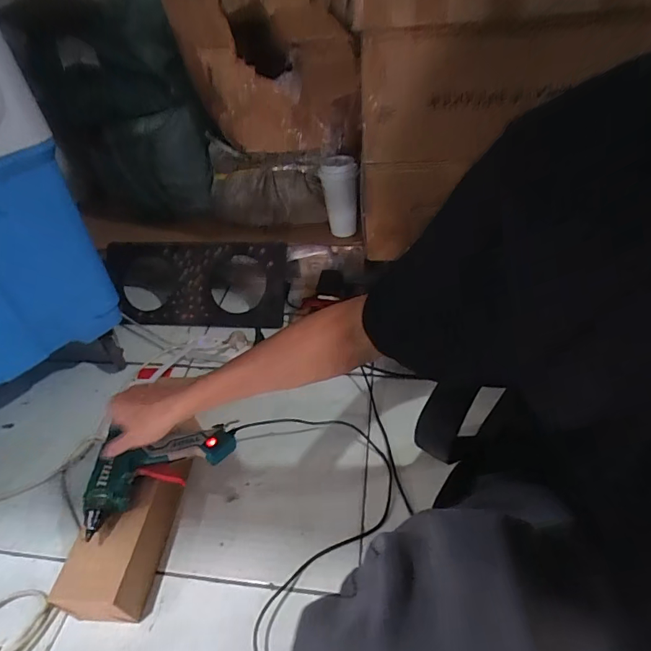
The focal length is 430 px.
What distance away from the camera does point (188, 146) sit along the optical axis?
1.040 m

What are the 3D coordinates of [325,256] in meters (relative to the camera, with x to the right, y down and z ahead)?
(0.001, -0.166, 1.031)

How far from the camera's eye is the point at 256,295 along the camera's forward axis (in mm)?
1130

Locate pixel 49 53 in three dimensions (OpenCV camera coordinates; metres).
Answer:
(-0.584, -0.578, 0.902)

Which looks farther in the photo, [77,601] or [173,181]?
[173,181]

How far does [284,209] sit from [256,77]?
0.301 meters

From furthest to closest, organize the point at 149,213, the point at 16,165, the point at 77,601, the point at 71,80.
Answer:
the point at 149,213 > the point at 71,80 > the point at 16,165 > the point at 77,601

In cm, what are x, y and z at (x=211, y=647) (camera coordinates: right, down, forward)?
(-14.8, 41.8, 55.2)

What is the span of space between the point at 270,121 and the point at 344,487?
877 millimetres

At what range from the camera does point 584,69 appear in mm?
714

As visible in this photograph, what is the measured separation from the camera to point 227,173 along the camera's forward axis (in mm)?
1044

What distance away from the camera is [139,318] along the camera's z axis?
1.004 m

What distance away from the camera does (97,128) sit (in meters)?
1.024

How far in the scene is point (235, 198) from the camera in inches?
44.15

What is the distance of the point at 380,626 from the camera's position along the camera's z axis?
0.146 meters

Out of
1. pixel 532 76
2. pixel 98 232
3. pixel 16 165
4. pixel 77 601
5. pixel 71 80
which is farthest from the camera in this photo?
pixel 98 232

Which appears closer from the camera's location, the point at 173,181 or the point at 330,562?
the point at 330,562

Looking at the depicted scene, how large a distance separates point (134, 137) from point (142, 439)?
2.770 feet

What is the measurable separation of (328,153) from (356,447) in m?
0.695

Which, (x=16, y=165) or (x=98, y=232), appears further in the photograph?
(x=98, y=232)

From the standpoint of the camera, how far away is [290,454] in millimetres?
751

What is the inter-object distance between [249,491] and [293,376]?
34.4cm

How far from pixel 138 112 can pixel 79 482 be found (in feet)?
2.784
